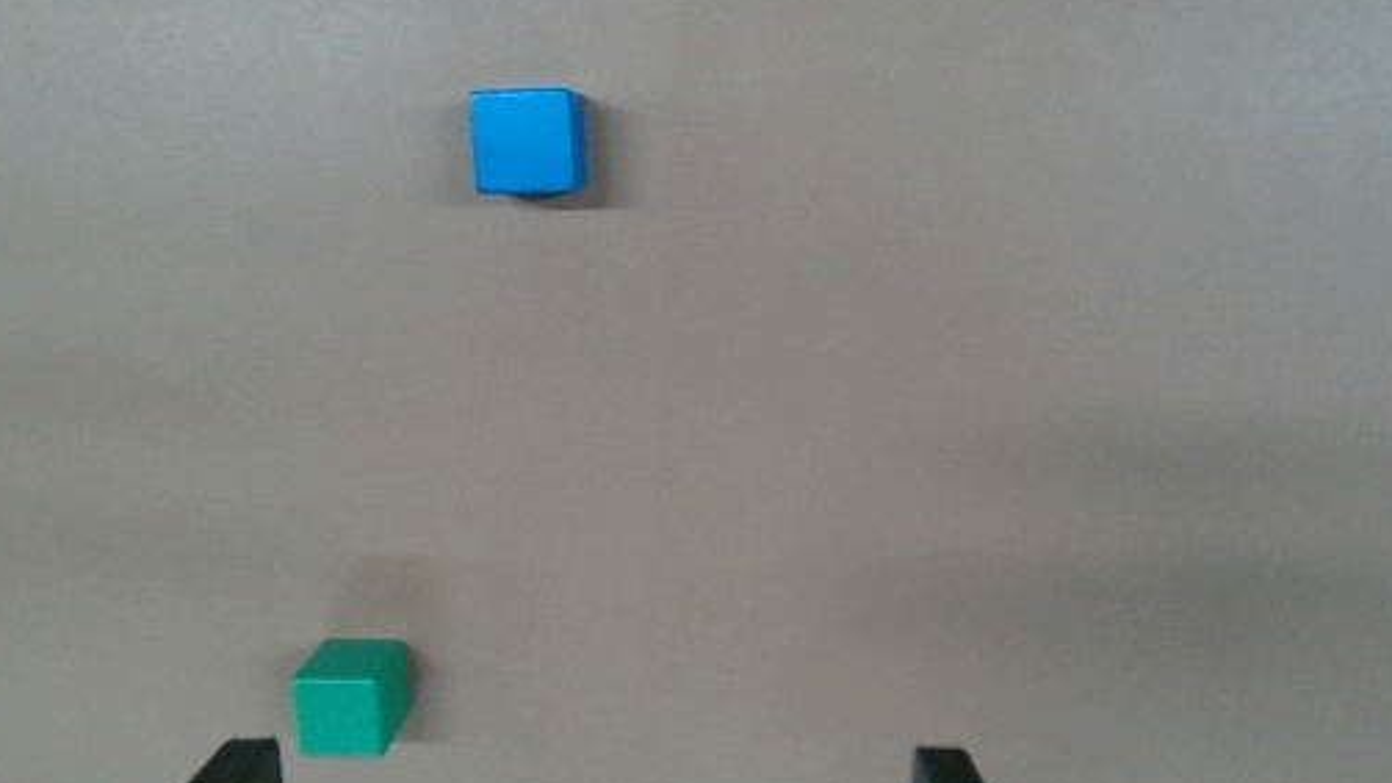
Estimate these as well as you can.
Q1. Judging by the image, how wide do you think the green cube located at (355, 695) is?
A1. 6.6 cm

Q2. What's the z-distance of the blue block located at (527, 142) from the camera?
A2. 52.9 cm

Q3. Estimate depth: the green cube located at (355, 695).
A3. 60.0 cm

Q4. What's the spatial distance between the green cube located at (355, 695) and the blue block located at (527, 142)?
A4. 32.2 cm

